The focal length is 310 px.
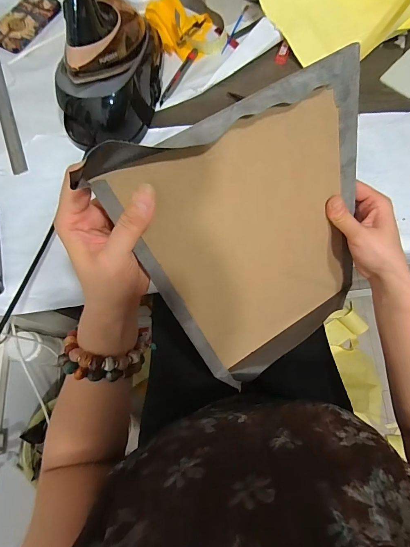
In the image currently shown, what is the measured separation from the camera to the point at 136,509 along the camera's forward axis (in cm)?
23.8

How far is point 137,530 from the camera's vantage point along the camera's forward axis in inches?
8.59

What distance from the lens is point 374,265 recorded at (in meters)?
0.339

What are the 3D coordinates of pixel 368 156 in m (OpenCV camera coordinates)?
(0.325, -0.230, 0.601)

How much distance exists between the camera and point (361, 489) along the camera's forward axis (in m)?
0.219

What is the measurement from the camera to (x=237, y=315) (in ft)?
1.248

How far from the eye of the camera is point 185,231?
0.284 metres

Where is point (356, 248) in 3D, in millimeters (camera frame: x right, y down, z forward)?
(173, -28, 341)

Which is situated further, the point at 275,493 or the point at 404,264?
the point at 404,264

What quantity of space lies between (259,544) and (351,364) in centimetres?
91.8

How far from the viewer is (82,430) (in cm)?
32.7

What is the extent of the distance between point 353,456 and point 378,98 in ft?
2.179

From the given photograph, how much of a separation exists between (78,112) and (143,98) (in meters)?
0.121

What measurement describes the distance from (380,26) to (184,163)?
0.691 m

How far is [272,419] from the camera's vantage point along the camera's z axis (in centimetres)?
31.1

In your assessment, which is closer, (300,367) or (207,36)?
(300,367)

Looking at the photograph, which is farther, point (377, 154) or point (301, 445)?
point (377, 154)

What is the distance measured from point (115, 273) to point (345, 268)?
1.086ft

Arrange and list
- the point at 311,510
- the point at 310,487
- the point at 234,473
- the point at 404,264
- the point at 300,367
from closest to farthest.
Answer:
the point at 311,510, the point at 310,487, the point at 234,473, the point at 404,264, the point at 300,367

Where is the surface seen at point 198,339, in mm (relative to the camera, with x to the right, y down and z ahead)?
(-7, 79, 368)

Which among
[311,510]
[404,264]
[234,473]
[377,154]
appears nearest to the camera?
[311,510]

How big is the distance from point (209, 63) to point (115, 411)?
660mm

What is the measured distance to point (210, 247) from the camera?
305mm
